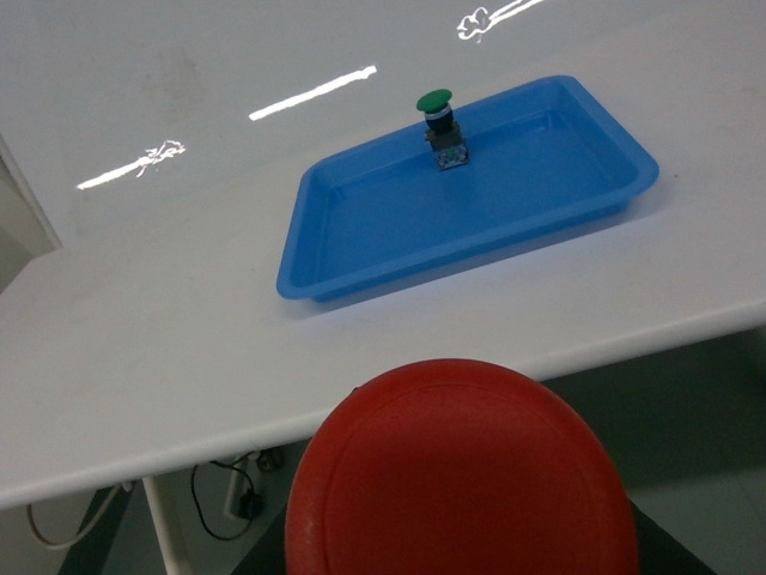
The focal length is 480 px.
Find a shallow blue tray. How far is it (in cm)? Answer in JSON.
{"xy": [384, 188], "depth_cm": 55.3}
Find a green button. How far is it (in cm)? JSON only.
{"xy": [435, 101], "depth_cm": 48.6}
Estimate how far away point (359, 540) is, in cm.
6.6
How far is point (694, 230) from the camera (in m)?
0.349
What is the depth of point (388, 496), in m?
0.068
